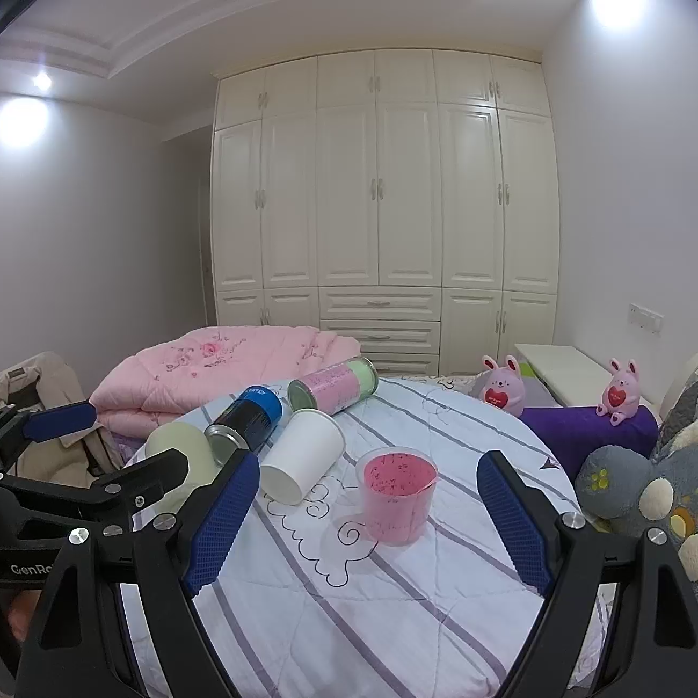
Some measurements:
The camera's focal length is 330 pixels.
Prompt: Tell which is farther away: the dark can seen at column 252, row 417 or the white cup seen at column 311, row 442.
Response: The dark can

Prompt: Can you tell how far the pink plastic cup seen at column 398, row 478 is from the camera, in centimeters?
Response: 28.0 centimeters

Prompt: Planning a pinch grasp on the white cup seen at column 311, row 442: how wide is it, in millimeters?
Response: 57 millimeters

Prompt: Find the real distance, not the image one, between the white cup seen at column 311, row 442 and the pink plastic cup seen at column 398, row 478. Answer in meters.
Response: 0.094 meters

